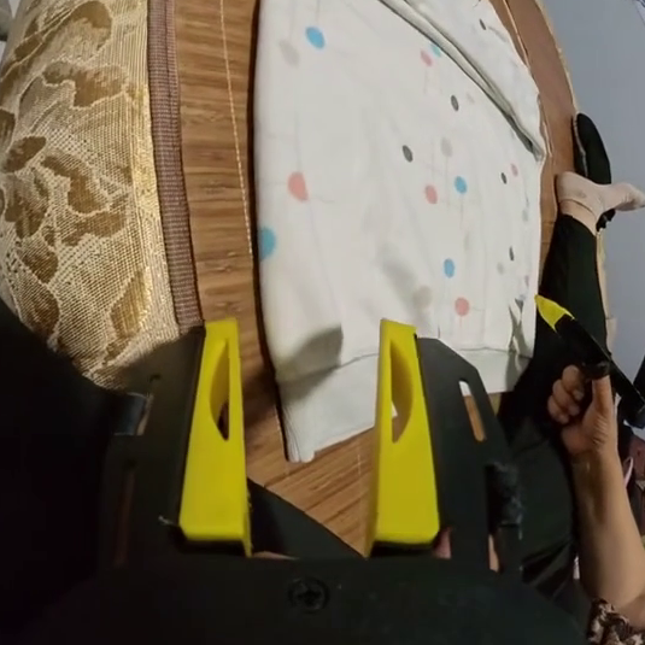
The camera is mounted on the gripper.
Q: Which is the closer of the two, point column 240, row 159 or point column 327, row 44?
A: Point column 240, row 159
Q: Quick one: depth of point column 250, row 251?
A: Roughly 25.4 centimetres
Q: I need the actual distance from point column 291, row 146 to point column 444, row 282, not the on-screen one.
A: Roughly 25.4 centimetres
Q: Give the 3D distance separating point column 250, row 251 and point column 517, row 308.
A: Roughly 54.5 centimetres
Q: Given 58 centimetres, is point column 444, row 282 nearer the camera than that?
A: Yep
